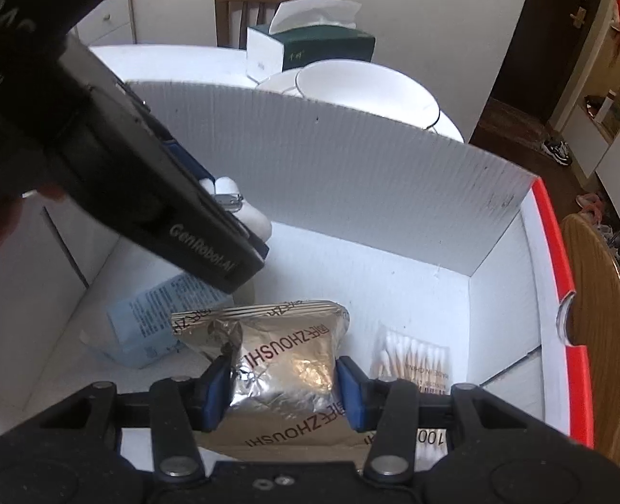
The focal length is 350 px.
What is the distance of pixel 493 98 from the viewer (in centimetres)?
233.6

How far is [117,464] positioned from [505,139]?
253.2cm

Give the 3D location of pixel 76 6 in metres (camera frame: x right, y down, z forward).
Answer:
(-0.061, -0.069, 0.064)

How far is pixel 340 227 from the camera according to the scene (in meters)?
0.267

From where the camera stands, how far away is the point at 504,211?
215mm

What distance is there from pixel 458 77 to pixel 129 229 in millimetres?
1203

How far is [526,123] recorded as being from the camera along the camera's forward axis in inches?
88.54

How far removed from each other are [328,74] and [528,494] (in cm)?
31.3

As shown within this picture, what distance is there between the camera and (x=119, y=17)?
928 millimetres

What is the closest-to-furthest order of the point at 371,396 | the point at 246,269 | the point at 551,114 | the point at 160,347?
the point at 371,396, the point at 246,269, the point at 160,347, the point at 551,114

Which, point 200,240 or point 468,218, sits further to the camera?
point 468,218

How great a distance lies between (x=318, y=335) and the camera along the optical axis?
13.4 centimetres

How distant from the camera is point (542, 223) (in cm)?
17.1

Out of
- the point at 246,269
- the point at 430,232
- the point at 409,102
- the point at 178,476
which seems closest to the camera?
the point at 178,476

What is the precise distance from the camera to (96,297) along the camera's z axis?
21.3 cm

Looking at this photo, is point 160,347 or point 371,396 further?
point 160,347

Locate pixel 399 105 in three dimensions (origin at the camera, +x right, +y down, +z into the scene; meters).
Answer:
(0.078, -0.127, 0.284)

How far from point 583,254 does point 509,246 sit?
20.9 cm

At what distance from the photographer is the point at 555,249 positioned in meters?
0.154

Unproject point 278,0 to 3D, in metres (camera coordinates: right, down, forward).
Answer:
(-0.082, -0.779, 0.900)

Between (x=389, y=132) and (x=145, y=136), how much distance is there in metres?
0.143

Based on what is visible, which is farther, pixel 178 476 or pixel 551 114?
pixel 551 114

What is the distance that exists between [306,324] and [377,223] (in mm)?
138
